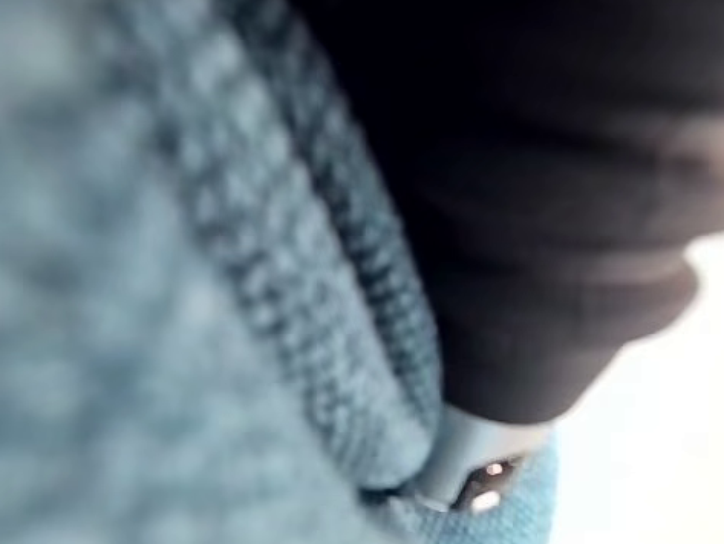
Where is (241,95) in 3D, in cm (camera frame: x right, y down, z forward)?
(-1.0, -1.5, 4.0)

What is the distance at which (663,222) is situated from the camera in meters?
0.069

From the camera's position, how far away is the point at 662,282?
73mm

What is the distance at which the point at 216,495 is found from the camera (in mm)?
33

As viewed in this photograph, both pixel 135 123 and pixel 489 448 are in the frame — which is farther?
pixel 489 448

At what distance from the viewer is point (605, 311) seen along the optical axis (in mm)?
76

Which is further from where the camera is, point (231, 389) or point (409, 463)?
point (409, 463)

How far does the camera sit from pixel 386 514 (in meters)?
0.061

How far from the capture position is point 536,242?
0.213 feet

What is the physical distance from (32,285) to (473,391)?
0.224ft

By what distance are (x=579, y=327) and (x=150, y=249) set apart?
0.220 feet

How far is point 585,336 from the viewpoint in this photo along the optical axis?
7.7 cm

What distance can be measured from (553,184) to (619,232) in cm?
1.4

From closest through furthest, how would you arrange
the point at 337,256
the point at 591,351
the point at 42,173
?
the point at 42,173 → the point at 337,256 → the point at 591,351

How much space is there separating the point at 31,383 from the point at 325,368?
0.026 meters

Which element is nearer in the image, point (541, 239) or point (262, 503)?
point (262, 503)

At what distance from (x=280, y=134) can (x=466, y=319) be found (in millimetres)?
42

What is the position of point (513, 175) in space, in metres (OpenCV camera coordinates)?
(0.020, -0.013, 0.065)

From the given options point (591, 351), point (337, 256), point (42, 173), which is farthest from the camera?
point (591, 351)

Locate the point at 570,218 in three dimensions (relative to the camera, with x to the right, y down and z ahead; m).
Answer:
(0.026, -0.007, 0.062)

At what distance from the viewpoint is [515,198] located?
6.4 cm

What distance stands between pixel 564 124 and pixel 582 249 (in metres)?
0.018

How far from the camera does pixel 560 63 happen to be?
0.057m
